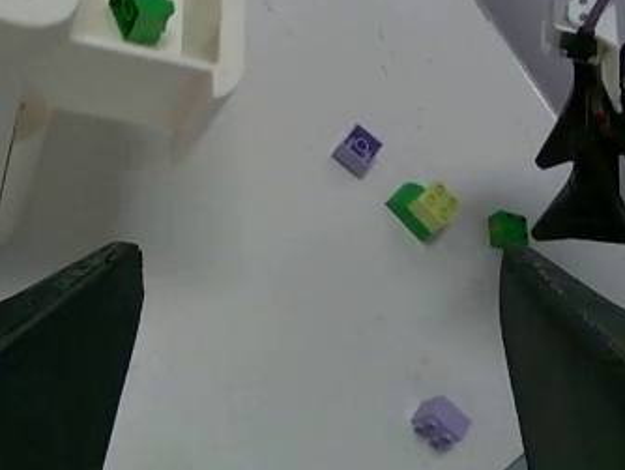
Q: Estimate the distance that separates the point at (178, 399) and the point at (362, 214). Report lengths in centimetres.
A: Looks like 22.8 centimetres.
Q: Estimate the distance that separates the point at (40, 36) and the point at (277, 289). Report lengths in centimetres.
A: Looks like 32.0 centimetres.
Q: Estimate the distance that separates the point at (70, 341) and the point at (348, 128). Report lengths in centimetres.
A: Looks like 58.2 centimetres.
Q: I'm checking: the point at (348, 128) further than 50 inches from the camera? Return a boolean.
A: False
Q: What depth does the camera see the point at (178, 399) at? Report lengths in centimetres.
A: Its depth is about 52.0 centimetres.
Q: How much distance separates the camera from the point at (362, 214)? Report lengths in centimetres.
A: The point at (362, 214) sits about 64.8 centimetres away.
